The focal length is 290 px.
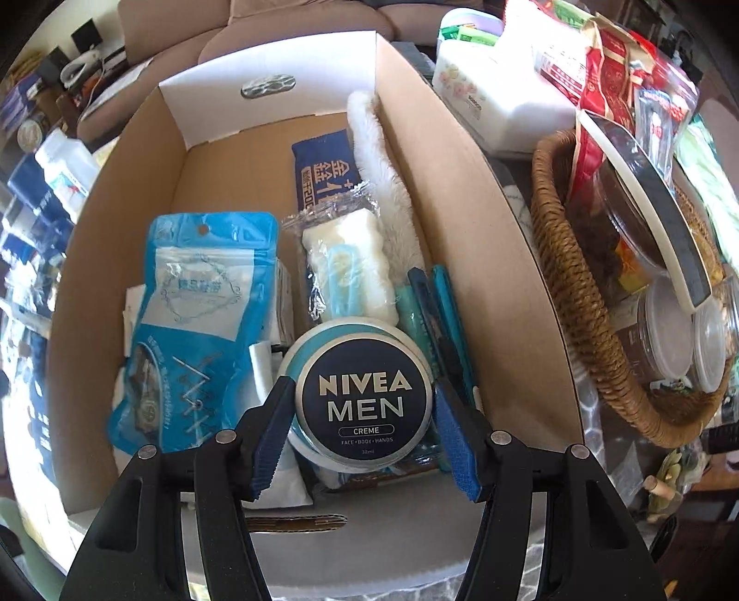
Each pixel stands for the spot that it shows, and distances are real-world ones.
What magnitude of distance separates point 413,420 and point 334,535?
0.123 m

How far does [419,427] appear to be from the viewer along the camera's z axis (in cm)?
10.8

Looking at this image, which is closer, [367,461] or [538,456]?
[538,456]

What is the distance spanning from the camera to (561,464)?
0.201 feet

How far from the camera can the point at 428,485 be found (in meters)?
0.159

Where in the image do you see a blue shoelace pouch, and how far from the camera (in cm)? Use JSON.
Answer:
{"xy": [185, 333], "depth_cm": 13.9}

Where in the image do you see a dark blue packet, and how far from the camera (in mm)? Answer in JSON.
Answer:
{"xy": [324, 171], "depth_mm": 223}

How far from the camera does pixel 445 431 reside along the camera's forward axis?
0.316ft

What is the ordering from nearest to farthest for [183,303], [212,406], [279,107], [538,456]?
[538,456], [212,406], [183,303], [279,107]

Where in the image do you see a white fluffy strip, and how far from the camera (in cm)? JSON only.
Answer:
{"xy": [384, 185], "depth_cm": 20.7}

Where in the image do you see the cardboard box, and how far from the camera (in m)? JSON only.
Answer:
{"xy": [485, 231], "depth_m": 0.127}

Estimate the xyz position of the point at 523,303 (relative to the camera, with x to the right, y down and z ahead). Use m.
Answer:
(0.067, -0.001, 0.106)

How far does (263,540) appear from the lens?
0.144m

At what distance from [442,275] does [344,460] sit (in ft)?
0.425

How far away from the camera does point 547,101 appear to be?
17.9 centimetres

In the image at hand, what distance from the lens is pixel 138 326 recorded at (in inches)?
5.68

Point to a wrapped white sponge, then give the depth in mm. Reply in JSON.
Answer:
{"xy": [347, 268], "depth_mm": 160}

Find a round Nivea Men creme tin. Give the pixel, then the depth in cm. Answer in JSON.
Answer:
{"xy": [363, 402], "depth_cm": 11.0}

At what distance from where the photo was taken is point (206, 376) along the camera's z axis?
0.423ft

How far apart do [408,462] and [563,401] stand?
4.06 inches

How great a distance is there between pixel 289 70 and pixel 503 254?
29.2 cm

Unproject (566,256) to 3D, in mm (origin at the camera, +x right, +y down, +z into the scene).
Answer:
(123, -30, 138)
